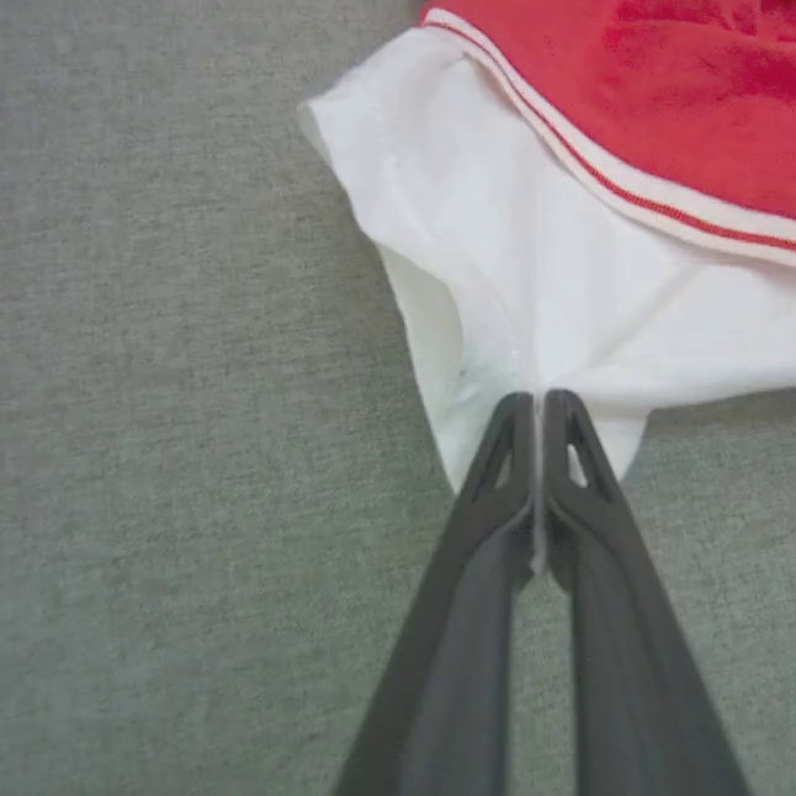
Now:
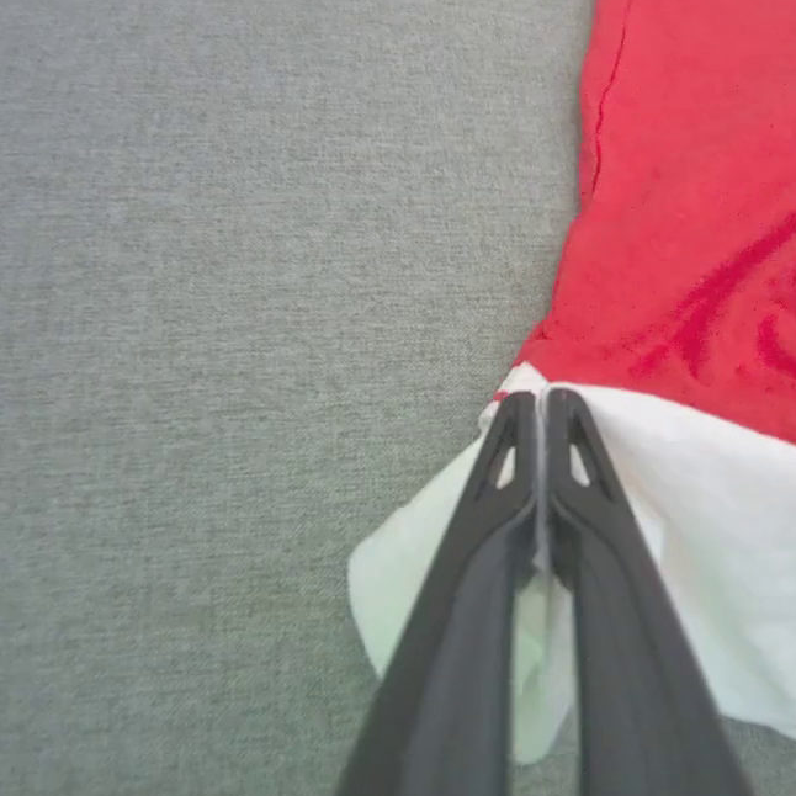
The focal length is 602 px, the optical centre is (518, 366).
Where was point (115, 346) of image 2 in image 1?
[73, 156]
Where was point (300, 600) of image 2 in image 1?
[272, 359]
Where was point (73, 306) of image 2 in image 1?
[29, 124]
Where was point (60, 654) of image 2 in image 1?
[51, 417]
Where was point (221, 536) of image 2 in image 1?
[192, 309]
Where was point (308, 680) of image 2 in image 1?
[287, 425]
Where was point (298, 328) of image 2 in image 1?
[247, 131]
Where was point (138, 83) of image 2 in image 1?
out of view
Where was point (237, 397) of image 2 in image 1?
[194, 192]
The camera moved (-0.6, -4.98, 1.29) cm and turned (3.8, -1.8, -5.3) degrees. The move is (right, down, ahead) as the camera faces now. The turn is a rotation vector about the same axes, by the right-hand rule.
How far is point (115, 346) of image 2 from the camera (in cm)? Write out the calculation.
Match in image 1: (73, 156)
Lens distortion: too large to triangulate
Depth by eye ~ 14.7 cm
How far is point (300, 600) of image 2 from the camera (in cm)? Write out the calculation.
Match in image 1: (272, 359)
Lens distortion: small
Corrected for the turn = (272, 359) rotated by (-3.8, 1.8, 5.3) degrees = (294, 377)
Disparity in y = 377 - 600 = -223 px
Pixels from centre = 377 - 366 = 11 px
Depth = (focal length * move down - pixels from centre * move ahead) / disparity = (602 * (-4.98) - 11 * 1.29) / (-223) = (-2997.96 - 14.19) / (-223) = -3012.15 / (-223) = 13.5 cm
